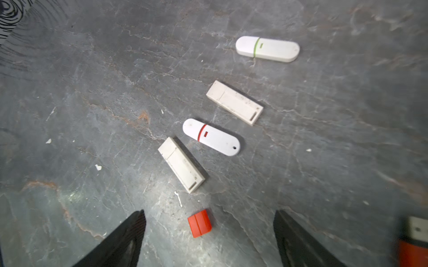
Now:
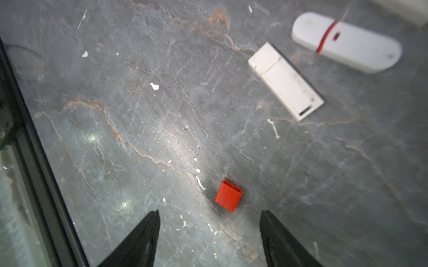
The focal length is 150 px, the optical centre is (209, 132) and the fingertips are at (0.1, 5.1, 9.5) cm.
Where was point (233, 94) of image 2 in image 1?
[152, 173]
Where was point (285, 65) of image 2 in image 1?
[179, 153]
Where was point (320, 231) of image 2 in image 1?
out of view
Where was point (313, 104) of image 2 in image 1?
[196, 181]
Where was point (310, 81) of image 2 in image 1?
[198, 162]
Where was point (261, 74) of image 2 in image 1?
[165, 159]
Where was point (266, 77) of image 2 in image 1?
[168, 161]
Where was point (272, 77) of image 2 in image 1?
[172, 162]
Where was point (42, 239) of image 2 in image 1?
out of view
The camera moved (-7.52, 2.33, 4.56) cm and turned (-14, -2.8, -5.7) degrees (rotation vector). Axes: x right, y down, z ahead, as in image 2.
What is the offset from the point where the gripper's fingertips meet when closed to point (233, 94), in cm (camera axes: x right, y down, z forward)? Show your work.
Same point in image 1: (152, 173)
Lens distortion: small
With the camera's turn undone = (152, 173) rotated by (14, 2.8, 5.7) degrees = (160, 130)
Parallax in x = 160 − 233 = -73 px
Pixels from centre = 160 − 209 = -49 px
Depth = (focal length × move right − pixels from centre × move ahead) / parallax = (150 × (-7.52) − (-49) × 4.56) / (-73) = (-1128 − (-223.44)) / (-73) = -904.56 / (-73) = 12.4 cm
Right of the camera ≈ 1.9 cm
Down from the camera ≈ -2.9 cm
From the fingertips = (right, down, depth) − fingertips = (1.9, -2.9, 12.4) − (0.1, 5.1, 9.5) = (1.8, -8.0, 2.9) cm
If I closed now, would that point be between the fingertips? no
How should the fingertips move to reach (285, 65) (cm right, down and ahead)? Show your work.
Same point in image 1: (179, 153)
Lens distortion: small
With the camera's turn undone = (179, 153) rotated by (14, 2.8, 5.7) degrees = (187, 113)
Parallax in x = 187 − 285 = -98 px
Pixels from centre = 187 − 209 = -22 px
Depth = (focal length × move right − pixels from centre × move ahead) / parallax = (150 × (-7.52) − (-22) × 4.56) / (-98) = (-1128 − (-100.32)) / (-98) = -1027.68 / (-98) = 10.5 cm
Right of the camera ≈ 5.3 cm
Down from the camera ≈ -4.4 cm
From the fingertips = (right, down, depth) − fingertips = (5.3, -4.4, 10.5) − (0.1, 5.1, 9.5) = (5.2, -9.5, 1.0) cm
If I closed now, would that point be between the fingertips? no
